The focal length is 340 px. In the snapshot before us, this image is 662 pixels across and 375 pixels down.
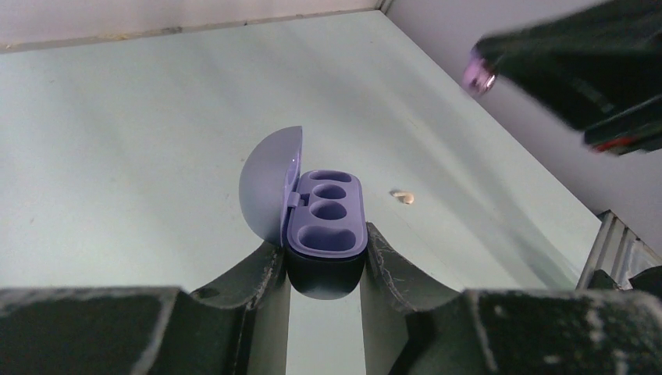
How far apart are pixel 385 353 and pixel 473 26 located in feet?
2.916

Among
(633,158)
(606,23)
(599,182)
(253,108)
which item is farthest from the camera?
(599,182)

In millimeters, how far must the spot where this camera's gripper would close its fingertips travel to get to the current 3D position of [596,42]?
155

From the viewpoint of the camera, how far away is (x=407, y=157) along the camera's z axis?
56.8cm

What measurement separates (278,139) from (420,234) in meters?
0.397

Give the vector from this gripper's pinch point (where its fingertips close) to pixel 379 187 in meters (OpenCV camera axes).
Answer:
(0.069, -0.019, 0.352)

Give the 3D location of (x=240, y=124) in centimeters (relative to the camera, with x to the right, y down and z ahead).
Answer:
(-13.0, -8.8, 46.7)

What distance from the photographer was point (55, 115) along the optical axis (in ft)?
1.225

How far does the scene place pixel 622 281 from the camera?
23.73 inches

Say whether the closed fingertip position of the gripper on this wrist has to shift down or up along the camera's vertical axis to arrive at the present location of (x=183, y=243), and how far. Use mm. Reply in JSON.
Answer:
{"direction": "down", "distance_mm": 39}

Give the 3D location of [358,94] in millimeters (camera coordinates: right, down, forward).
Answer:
(46, -171, 613)

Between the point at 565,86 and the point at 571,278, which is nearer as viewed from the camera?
the point at 565,86

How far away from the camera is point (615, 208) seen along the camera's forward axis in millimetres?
722

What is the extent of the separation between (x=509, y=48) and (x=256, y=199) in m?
0.162

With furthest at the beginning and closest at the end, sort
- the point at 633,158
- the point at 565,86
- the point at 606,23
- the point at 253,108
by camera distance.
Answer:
the point at 633,158
the point at 253,108
the point at 565,86
the point at 606,23

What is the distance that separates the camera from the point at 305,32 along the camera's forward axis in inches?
26.00

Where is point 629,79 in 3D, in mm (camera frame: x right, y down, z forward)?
(147, -54, 165)

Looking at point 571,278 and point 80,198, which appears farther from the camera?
point 571,278

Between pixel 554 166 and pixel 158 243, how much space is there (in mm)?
814

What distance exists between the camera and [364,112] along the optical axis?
23.25 inches

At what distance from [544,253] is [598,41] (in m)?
0.505

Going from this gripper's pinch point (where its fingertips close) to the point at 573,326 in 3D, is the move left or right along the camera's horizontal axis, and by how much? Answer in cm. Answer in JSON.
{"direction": "right", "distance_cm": 2.5}

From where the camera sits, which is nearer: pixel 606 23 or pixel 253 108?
pixel 606 23

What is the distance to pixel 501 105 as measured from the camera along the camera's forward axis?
0.786 metres

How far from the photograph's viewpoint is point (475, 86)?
7.46 inches

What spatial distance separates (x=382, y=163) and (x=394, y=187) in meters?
0.047

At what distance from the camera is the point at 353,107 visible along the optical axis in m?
0.585
